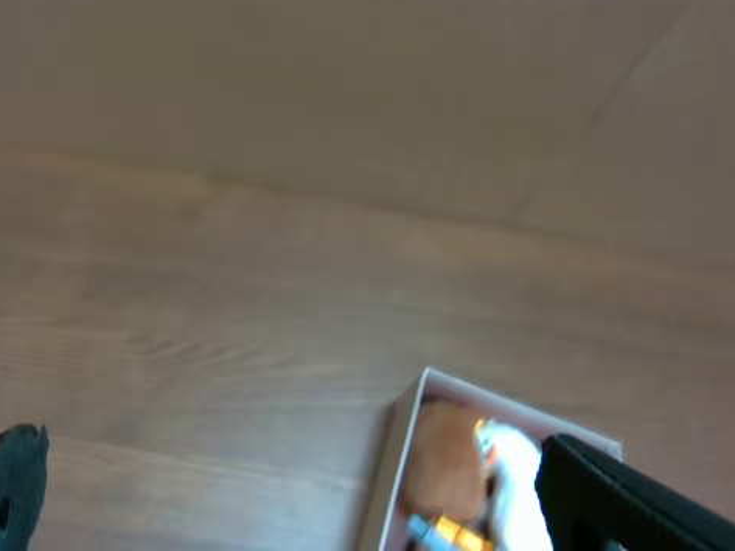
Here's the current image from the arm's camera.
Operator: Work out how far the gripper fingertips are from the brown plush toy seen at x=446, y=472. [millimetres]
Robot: 385 mm
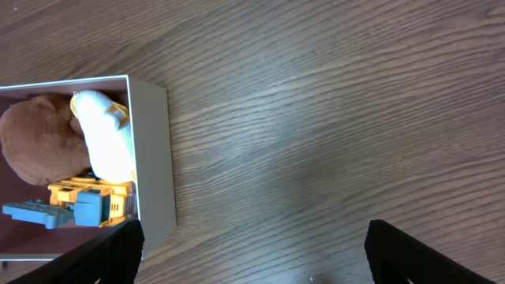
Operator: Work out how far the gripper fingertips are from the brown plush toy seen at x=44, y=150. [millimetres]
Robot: 307 mm
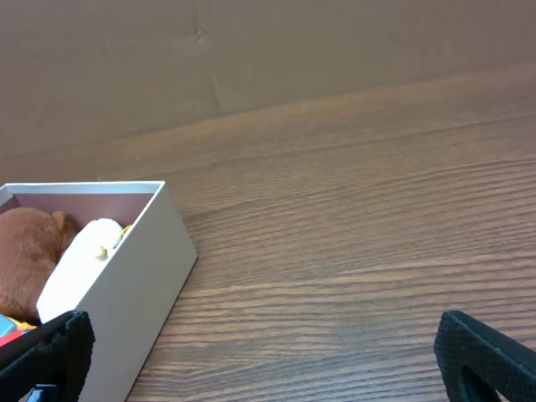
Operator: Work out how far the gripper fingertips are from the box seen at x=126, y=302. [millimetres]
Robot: 191 mm
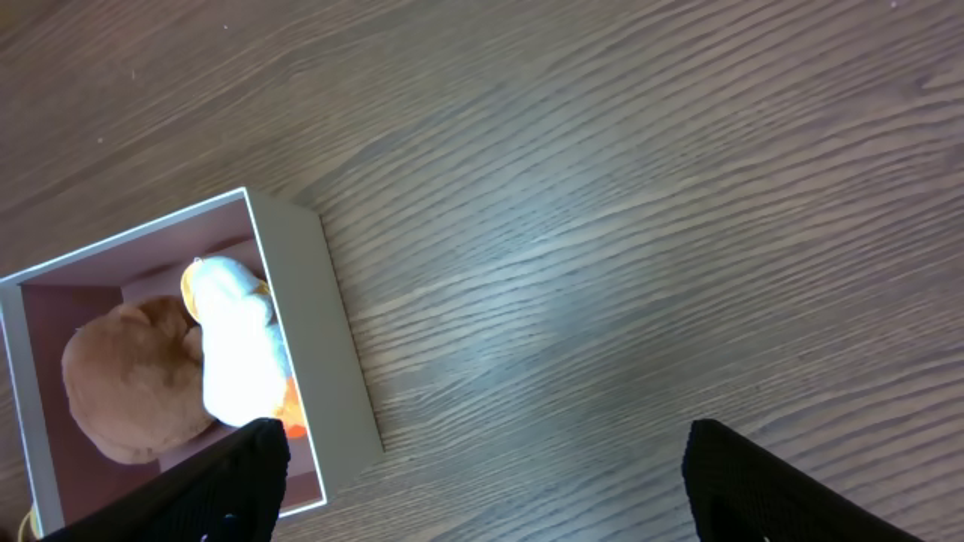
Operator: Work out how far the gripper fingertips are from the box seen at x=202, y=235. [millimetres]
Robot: 326 mm
